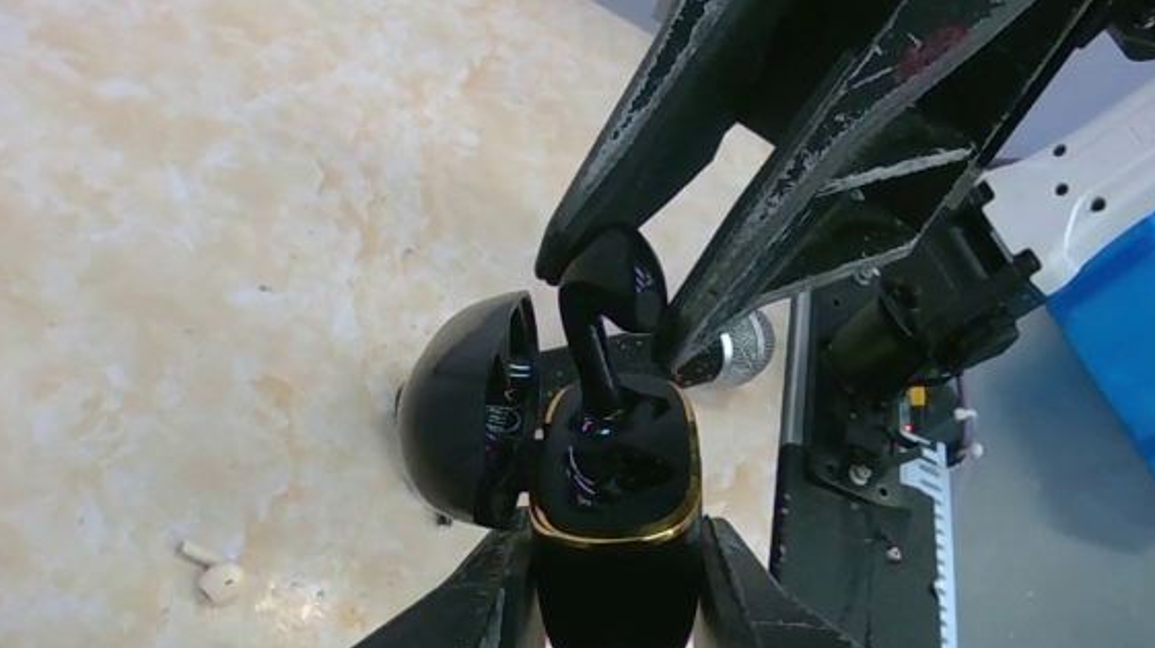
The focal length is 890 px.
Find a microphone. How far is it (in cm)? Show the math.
Pixel: (738, 356)
Edge pixels: (703, 384), (771, 327)
Span in pixels = √((771 − 703)² + (384 − 327)²) = 89 px
True span ≈ 5.3 cm
Depth = focal length × true span / span in pixels = 890 × 5.3 / 89 = 53.0 cm
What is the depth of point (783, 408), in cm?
56.9
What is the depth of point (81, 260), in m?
0.403
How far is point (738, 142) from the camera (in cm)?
68.6
